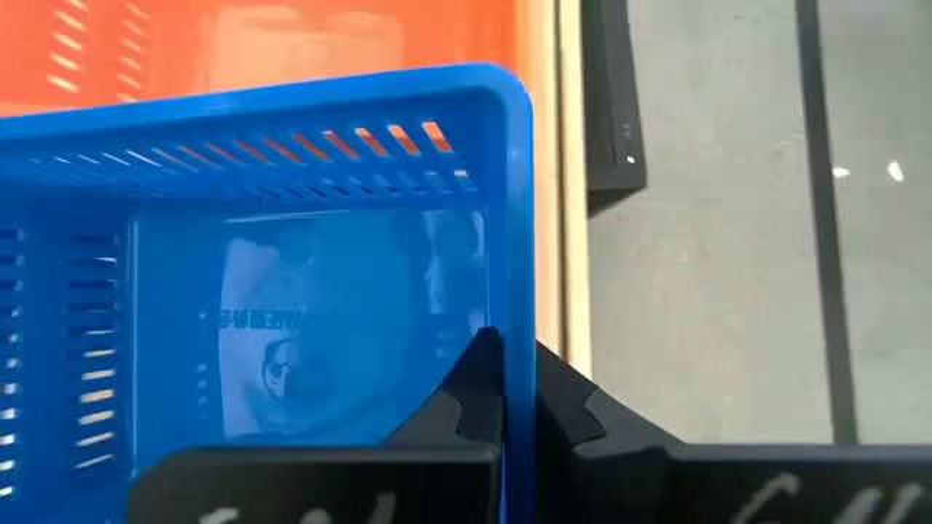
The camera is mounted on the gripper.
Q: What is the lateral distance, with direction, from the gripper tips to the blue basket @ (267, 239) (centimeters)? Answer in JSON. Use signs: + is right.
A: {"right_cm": -8.2}
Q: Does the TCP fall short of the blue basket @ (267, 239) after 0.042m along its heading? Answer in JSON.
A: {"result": true}
